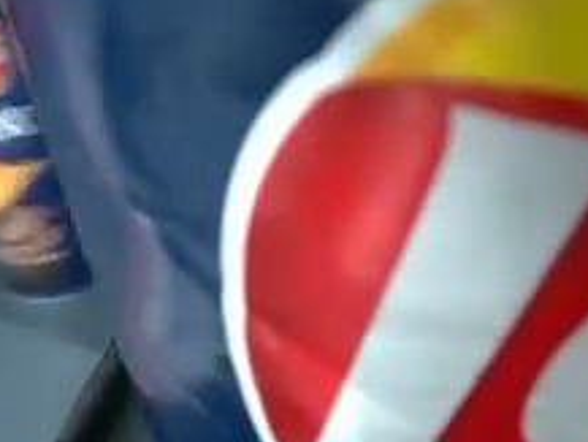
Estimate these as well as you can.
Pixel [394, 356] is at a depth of 2 in.
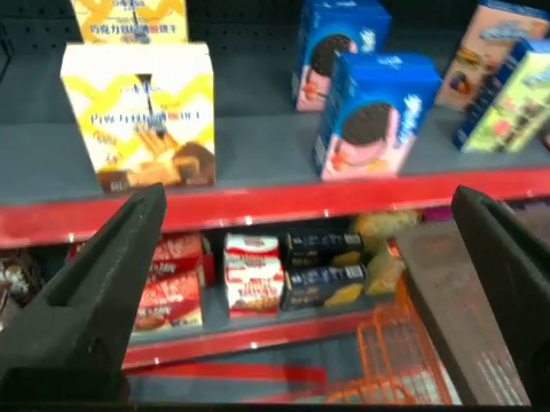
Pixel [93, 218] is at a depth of 15 in.
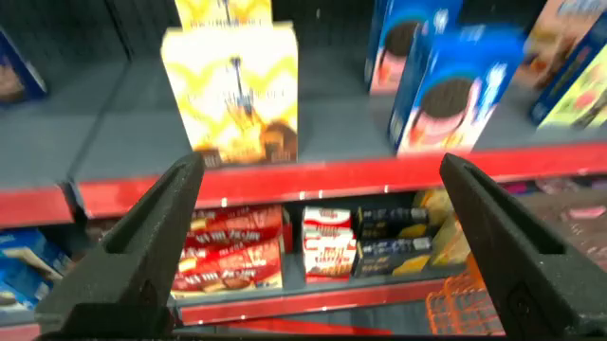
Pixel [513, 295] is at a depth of 3 in.
